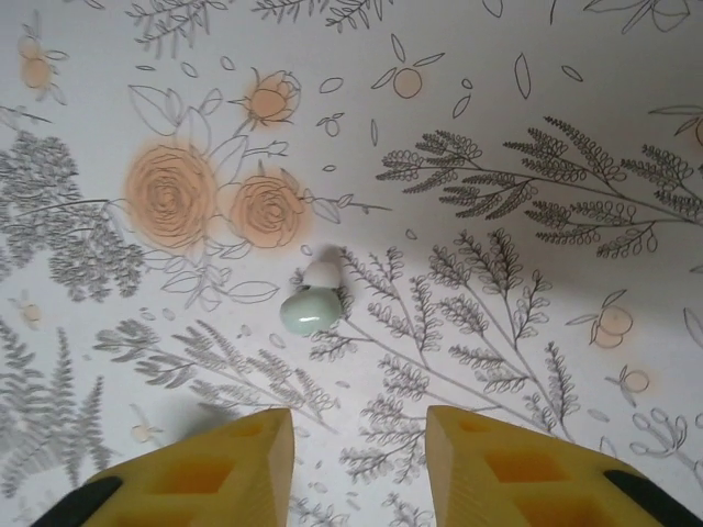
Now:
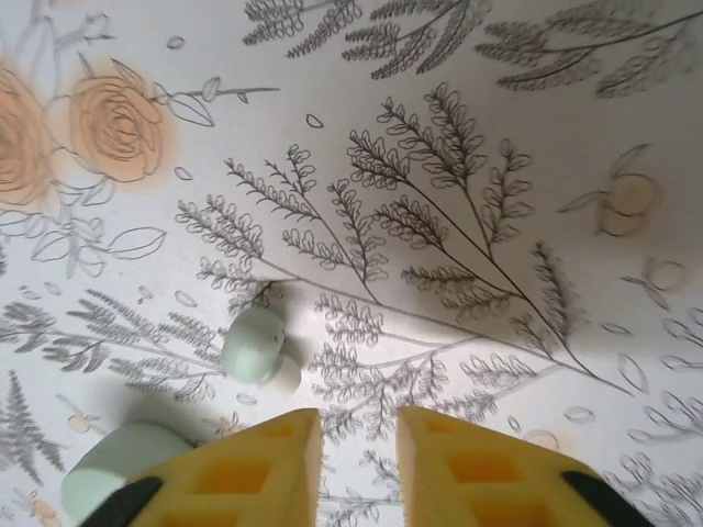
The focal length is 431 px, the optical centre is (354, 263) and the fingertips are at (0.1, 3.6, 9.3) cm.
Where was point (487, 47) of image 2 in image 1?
[532, 213]
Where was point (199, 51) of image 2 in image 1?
[344, 176]
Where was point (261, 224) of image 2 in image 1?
[354, 295]
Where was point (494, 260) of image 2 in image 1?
[518, 350]
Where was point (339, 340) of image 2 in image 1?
[391, 393]
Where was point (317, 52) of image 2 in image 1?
[423, 193]
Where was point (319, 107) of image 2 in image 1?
[416, 226]
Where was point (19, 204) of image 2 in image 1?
[169, 247]
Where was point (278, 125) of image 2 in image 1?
[385, 232]
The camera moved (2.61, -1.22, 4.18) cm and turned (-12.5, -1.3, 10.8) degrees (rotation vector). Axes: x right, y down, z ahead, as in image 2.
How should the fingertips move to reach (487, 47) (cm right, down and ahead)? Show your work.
In image 1: (532, 213)
Lens distortion: small
Corrected for the turn = (532, 213) rotated by (12.5, 1.3, -10.8) degrees = (532, 76)
Parallax in x = 532 − 487 = 45 px
Pixels from centre = 532 − 354 = 178 px
Depth = (focal length × move right − pixels from centre × move ahead) ÷ parallax = (431 × 2.61 − 178 × 4.18) ÷ 45 = (1124.91 − 744.04) ÷ 45 = 380.87 ÷ 45 = 8.5 cm
Right of the camera = (x − centre x) × depth ÷ focal length = (487 − 354) × 8.5 ÷ 431 = 2.6 cm
Down from the camera = (y − centre y) × depth ÷ focal length = (47 − 263) × 8.5 ÷ 431 = -4.3 cm
Offset = (right, down, depth) − fingertips = (2.6, -4.3, 8.5) − (0.1, 3.6, 9.3) = (2.5, -7.9, -0.8) cm
Between the fingers? no
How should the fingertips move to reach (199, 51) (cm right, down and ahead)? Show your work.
In image 1: (344, 176)
Lens distortion: small
Corrected for the turn = (344, 176) rotated by (12.5, 1.3, -10.8) degrees = (327, 75)
Parallax in x = 327 − 199 = 128 px
Pixels from centre = 327 − 354 = -27 px
Depth = (focal length × move right − pixels from centre × move ahead) ÷ parallax = (431 × 2.61 − (-27) × 4.18) ÷ 128 = (1124.91 − (-112.86)) ÷ 128 = 1237.77 ÷ 128 = 9.7 cm
Right of the camera = (x − centre x) × depth ÷ focal length = (199 − 354) × 9.7 ÷ 431 = -3.5 cm
Down from the camera = (y − centre y) × depth ÷ focal length = (51 − 263) × 9.7 ÷ 431 = -4.8 cm
Offset = (right, down, depth) − fingertips = (-3.5, -4.8, 9.7) − (0.1, 3.6, 9.3) = (-3.6, -8.4, 0.4) cm
Between the fingers? no
